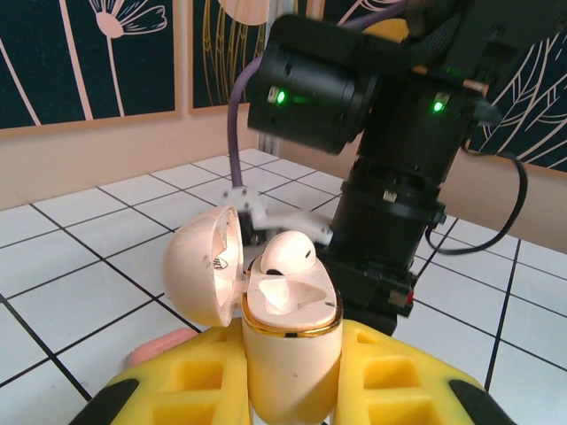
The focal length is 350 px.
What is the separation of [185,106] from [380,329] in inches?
23.74

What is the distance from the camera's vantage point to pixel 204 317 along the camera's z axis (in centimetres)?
7.2

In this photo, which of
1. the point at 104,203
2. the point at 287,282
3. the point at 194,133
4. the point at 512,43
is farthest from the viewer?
the point at 194,133

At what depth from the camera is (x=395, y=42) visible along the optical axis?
6.93 inches

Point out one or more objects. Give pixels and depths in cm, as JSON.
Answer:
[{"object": "open charging case", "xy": [291, 312], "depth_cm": 7.2}]

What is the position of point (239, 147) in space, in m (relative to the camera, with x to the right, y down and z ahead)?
(-0.102, -0.162, 0.847)

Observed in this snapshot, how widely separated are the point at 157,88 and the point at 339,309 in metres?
0.64

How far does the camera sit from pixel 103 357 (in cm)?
29.3

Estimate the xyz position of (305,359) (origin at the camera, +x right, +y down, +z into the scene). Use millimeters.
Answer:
(4, 28, 67)

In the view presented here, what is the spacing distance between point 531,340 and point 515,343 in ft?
0.07

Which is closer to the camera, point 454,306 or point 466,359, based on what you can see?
point 466,359

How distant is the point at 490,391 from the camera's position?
30.3cm

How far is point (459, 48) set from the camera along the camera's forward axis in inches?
6.25

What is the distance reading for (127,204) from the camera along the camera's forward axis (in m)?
0.54

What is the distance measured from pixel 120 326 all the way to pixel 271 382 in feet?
1.00

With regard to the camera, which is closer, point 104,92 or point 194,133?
point 104,92

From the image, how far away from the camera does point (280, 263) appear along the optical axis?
0.09m

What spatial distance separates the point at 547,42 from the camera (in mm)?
542
